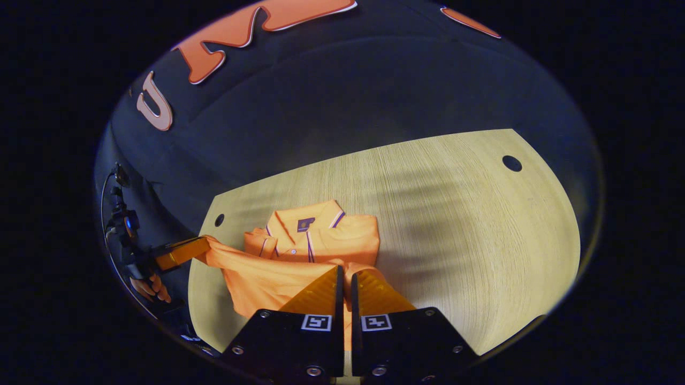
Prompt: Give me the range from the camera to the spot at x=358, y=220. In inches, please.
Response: About 11.0 in.

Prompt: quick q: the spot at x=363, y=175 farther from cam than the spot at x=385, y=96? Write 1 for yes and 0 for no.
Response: 1

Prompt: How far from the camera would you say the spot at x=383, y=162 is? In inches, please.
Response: About 13.9 in.

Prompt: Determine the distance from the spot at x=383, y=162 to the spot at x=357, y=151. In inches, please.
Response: About 3.3 in.

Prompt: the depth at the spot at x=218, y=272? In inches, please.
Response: About 11.8 in.

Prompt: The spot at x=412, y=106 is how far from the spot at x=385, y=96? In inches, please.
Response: About 2.4 in.

